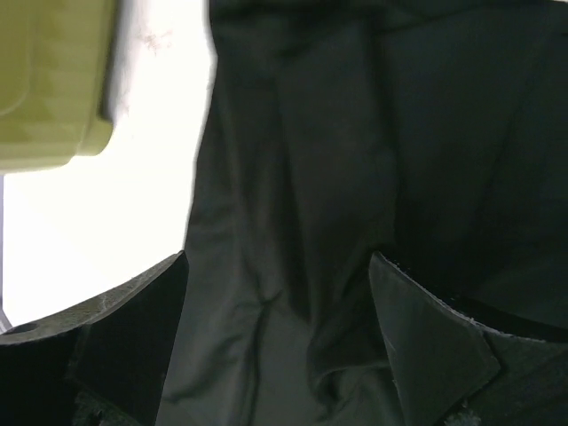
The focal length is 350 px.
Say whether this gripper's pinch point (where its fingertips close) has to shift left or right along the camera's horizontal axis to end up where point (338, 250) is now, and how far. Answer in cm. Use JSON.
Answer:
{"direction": "right", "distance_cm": 2.7}

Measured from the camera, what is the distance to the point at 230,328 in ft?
0.682

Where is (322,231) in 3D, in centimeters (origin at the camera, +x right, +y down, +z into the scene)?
(1.8, 0.8, 15.8)

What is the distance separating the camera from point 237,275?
198 millimetres

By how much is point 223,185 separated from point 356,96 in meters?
0.090

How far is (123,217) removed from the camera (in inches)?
10.89

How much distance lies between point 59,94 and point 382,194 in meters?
0.211

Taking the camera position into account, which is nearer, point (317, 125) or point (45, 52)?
point (317, 125)

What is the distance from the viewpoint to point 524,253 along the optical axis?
4.71 inches

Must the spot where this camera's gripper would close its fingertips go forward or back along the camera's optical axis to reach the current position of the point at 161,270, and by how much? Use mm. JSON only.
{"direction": "back", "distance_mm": 26}

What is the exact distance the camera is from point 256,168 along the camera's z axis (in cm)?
17.5

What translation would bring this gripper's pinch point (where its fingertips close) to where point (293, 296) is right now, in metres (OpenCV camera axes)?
(0.007, 0.021, 0.024)

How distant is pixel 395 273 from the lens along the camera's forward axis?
118 millimetres

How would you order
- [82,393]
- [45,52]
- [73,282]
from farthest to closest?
[73,282] > [45,52] > [82,393]

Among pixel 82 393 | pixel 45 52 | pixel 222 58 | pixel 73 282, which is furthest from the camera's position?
pixel 73 282

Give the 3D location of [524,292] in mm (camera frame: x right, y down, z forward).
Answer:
(85, 28, 121)

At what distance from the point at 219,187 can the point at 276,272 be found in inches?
2.33

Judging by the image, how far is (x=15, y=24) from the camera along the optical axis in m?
0.183

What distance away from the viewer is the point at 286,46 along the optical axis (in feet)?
0.508

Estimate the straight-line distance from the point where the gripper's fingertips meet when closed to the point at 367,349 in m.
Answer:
0.057

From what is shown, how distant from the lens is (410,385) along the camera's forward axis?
10.4 centimetres

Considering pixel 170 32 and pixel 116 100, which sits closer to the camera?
pixel 170 32

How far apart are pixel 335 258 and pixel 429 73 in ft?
0.275

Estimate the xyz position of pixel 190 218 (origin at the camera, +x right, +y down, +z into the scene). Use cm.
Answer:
(-5.7, 0.3, 21.7)

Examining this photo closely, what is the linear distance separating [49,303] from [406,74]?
1.499 ft

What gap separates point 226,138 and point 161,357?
0.112m

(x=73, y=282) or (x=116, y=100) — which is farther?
(x=73, y=282)
